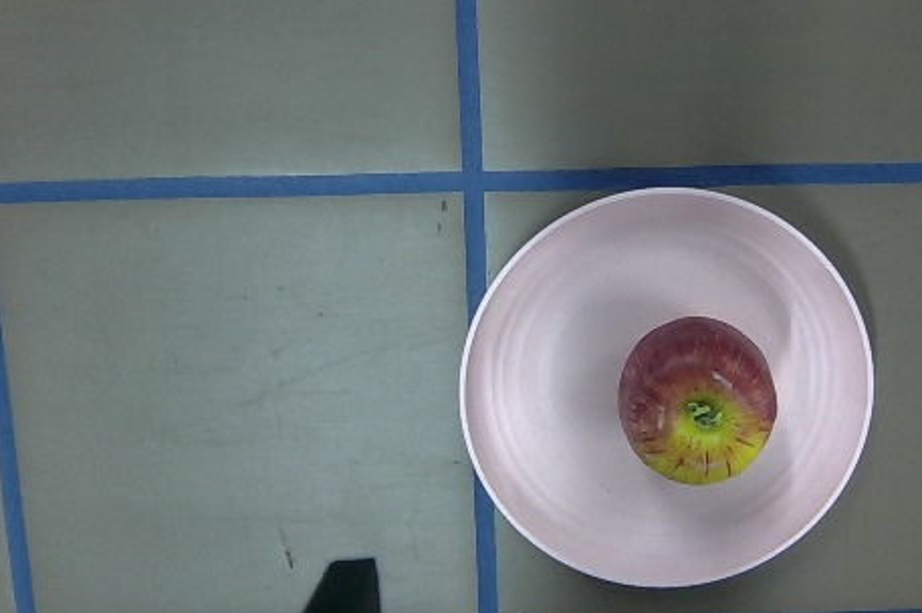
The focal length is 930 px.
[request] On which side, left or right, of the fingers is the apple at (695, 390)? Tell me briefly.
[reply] Confirmed: right.
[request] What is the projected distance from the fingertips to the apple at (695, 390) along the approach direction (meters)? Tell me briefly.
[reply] Around 0.244 metres forward.
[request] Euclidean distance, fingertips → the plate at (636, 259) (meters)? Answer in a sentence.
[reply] The fingertips are 0.305 metres from the plate at (636, 259).
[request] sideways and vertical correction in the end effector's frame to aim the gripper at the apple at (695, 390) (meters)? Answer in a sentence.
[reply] The sideways and vertical offset from the gripper's axis to the apple at (695, 390) is 0.035 metres right and 0.033 metres down.
